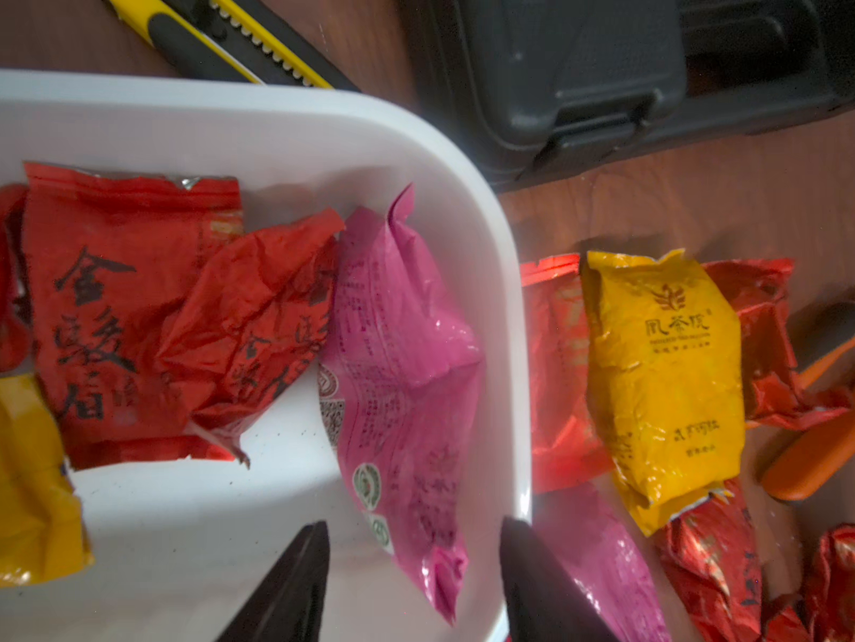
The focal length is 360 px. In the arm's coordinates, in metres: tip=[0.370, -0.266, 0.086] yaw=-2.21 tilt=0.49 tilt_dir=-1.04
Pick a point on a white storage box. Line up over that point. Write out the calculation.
White storage box: pixel (192, 527)
Going straight down, the gripper lands at: (410, 510)
Error right in the image ≈ -0.082 m
Error up in the image ≈ -0.027 m
Image right, in the arm's axes = (cos(yaw), sin(yaw)) = (cos(-2.21), sin(-2.21)) = (-0.597, -0.803)
Image up, in the arm's axes = (-sin(yaw), cos(yaw)) = (0.803, -0.597)
Move = error right * image right + error up * image up = -0.082 * (-0.597, -0.803) + (-0.027) * (0.803, -0.597) = (0.027, 0.082) m
Goal = tip + move = (0.370, -0.266) + (0.027, 0.082) = (0.397, -0.184) m
Length of the move = sqrt(0.027^2 + 0.082^2) = 0.086 m
Lined up already (within 0.02 m)? 0.086 >= 0.02, so no
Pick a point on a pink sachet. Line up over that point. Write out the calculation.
Pink sachet: pixel (402, 353)
Going straight down, the gripper lands at: (410, 510)
Error right in the image ≈ -0.001 m
Error up in the image ≈ 0.044 m
Image right, in the arm's axes = (cos(yaw), sin(yaw)) = (cos(-2.21), sin(-2.21)) = (-0.597, -0.803)
Image up, in the arm's axes = (-sin(yaw), cos(yaw)) = (0.803, -0.597)
Move = error right * image right + error up * image up = -0.001 * (-0.597, -0.803) + 0.044 * (0.803, -0.597) = (0.036, -0.025) m
Goal = tip + move = (0.370, -0.266) + (0.036, -0.025) = (0.406, -0.291) m
Length of the move = sqrt(0.036^2 + (-0.025)^2) = 0.044 m
Lined up already (within 0.02 m)? 0.044 >= 0.02, so no
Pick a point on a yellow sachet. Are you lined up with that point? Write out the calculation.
Yellow sachet: pixel (666, 366)
Going straight down, the gripper lands at: (410, 510)
Error right in the image ≈ 0.113 m
Error up in the image ≈ 0.034 m
Image right, in the arm's axes = (cos(yaw), sin(yaw)) = (cos(-2.21), sin(-2.21)) = (-0.597, -0.803)
Image up, in the arm's axes = (-sin(yaw), cos(yaw)) = (0.803, -0.597)
Move = error right * image right + error up * image up = 0.113 * (-0.597, -0.803) + 0.034 * (0.803, -0.597) = (-0.040, -0.111) m
Goal = tip + move = (0.370, -0.266) + (-0.040, -0.111) = (0.330, -0.377) m
Length of the move = sqrt((-0.040)^2 + (-0.111)^2) = 0.118 m
Lined up (within 0.02 m)? 0.118 >= 0.02, so no
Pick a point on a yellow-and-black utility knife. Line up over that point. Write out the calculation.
Yellow-and-black utility knife: pixel (220, 38)
Going straight down, the gripper lands at: (410, 510)
Error right in the image ≈ -0.062 m
Error up in the image ≈ 0.151 m
Image right, in the arm's axes = (cos(yaw), sin(yaw)) = (cos(-2.21), sin(-2.21)) = (-0.597, -0.803)
Image up, in the arm's axes = (-sin(yaw), cos(yaw)) = (0.803, -0.597)
Move = error right * image right + error up * image up = -0.062 * (-0.597, -0.803) + 0.151 * (0.803, -0.597) = (0.158, -0.040) m
Goal = tip + move = (0.370, -0.266) + (0.158, -0.040) = (0.528, -0.306) m
Length of the move = sqrt(0.158^2 + (-0.040)^2) = 0.163 m
Lined up already (within 0.02 m)? 0.163 >= 0.02, so no
